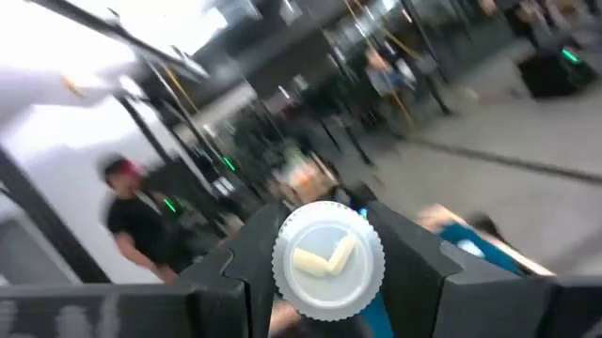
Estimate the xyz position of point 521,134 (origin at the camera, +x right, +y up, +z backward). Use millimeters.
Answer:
(2007, 289, -2714)

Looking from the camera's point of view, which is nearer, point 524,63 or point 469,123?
point 524,63

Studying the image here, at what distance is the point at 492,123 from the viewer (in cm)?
327.9

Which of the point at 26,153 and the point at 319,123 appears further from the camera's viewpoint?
the point at 319,123

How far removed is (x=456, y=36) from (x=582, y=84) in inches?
89.25

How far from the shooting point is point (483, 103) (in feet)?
12.92

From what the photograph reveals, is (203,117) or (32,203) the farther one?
(203,117)

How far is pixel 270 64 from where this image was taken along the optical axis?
4398mm

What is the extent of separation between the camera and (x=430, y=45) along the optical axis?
4.58 metres

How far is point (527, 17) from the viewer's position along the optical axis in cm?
300.8

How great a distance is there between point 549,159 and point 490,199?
52.9 centimetres

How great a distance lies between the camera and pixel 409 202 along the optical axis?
2862 mm

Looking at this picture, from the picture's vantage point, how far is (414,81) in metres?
4.42

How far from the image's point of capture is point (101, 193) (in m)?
3.24

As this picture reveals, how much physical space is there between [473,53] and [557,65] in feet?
7.03

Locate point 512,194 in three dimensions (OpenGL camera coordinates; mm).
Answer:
(1475, -195, -2084)

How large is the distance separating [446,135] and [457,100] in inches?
46.83

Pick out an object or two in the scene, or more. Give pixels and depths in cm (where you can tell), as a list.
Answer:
- black shirt [142,230]
- small bottle [328,258]: 8.2 cm
